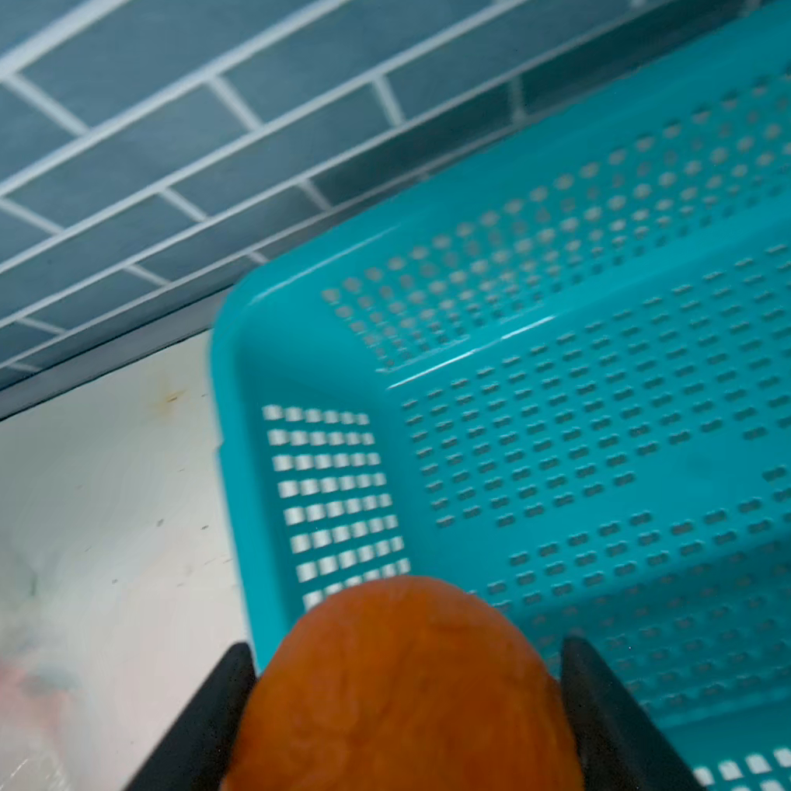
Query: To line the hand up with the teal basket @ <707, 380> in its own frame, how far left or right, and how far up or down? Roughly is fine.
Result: right: 15 cm / down: 4 cm
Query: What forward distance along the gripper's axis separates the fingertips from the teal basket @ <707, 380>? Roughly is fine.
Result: 17 cm
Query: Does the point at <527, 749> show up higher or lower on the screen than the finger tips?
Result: lower
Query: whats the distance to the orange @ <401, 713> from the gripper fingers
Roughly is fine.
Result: 3 cm
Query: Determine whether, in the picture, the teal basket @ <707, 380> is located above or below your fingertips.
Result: above
